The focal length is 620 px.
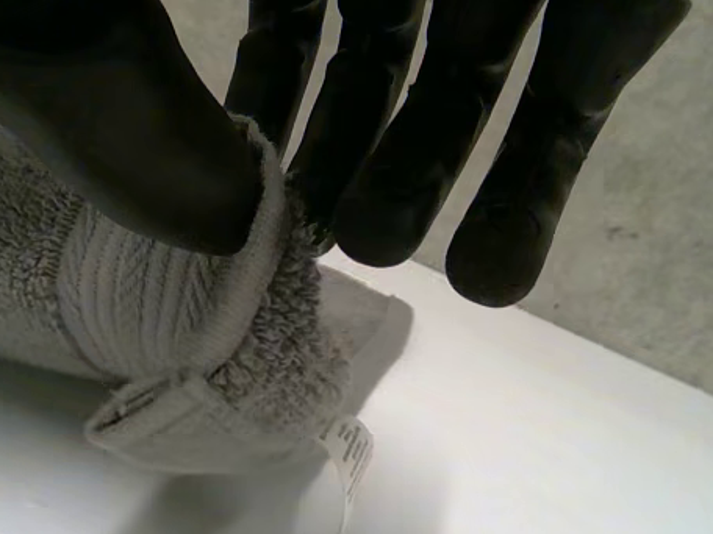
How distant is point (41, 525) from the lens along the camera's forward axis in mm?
240

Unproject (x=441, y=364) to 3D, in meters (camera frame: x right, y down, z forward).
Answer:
(0.063, 0.074, 0.470)

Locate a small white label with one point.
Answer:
[346,448]

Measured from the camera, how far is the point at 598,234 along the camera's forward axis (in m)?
0.621

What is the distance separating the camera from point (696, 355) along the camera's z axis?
2.038 ft

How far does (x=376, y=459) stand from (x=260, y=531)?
93mm

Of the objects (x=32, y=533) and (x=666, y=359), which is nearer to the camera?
(x=32, y=533)

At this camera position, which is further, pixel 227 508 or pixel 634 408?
pixel 634 408

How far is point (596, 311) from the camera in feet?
2.083

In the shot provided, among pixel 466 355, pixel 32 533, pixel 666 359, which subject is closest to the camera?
pixel 32 533

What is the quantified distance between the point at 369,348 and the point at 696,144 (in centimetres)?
36.5

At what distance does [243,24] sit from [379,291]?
1.108 feet

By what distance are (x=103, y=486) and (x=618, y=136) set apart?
53.5cm

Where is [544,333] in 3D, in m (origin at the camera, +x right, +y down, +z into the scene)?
(0.177, 0.064, 0.599)

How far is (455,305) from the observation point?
58.1 centimetres

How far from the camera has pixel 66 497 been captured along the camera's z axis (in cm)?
25.5

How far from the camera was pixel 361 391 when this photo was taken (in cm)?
40.6

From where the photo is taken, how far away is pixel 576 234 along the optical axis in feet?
2.052
